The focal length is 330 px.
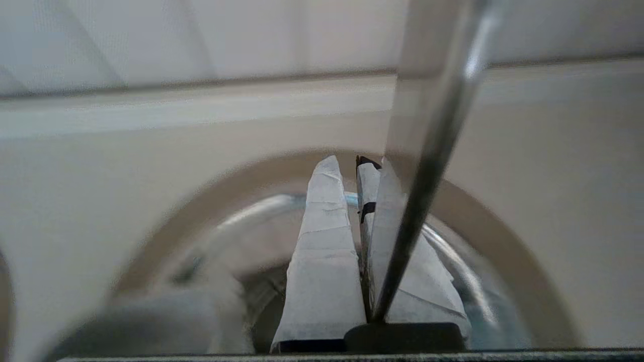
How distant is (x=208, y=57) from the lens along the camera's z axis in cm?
25.0

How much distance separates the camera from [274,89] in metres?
0.265

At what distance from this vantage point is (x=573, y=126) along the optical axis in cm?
27.8

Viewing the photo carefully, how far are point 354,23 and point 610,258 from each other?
0.246 metres

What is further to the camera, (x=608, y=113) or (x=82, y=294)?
(x=608, y=113)

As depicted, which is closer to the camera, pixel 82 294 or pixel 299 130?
pixel 82 294

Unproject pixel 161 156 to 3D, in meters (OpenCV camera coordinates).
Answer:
(-0.134, -0.021, 0.267)

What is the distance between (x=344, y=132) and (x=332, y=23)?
3.33 inches

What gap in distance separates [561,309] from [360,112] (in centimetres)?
20.4

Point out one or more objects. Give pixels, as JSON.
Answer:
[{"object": "ladle handle", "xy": [427, 175]}]

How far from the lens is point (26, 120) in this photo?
26.5 cm

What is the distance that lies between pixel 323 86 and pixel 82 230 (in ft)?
0.701

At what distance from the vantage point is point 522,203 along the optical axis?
246 millimetres

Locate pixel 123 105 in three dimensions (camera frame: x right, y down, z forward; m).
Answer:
(-0.161, -0.061, 0.259)

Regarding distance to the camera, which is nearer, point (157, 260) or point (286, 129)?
point (157, 260)

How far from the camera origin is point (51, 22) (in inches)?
8.67

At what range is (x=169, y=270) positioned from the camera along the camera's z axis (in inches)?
8.44

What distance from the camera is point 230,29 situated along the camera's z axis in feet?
0.762
